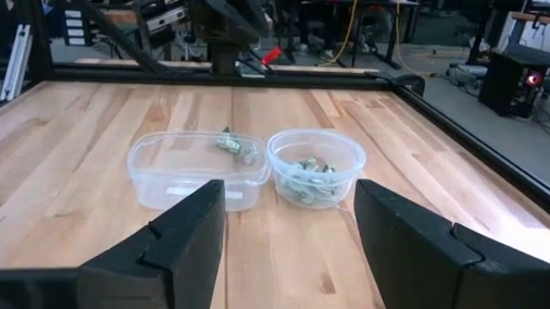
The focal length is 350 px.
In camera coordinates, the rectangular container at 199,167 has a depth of 43.3 centimeters.
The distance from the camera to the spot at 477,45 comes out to 352.5 centimeters.
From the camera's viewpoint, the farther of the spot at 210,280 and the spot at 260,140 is the spot at 260,140.
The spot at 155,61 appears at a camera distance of 68.4 centimeters.
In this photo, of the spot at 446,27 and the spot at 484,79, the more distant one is the spot at 446,27.
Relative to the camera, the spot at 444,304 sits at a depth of 6.7 centimeters.
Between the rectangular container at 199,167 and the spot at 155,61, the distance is 35.0 centimeters.
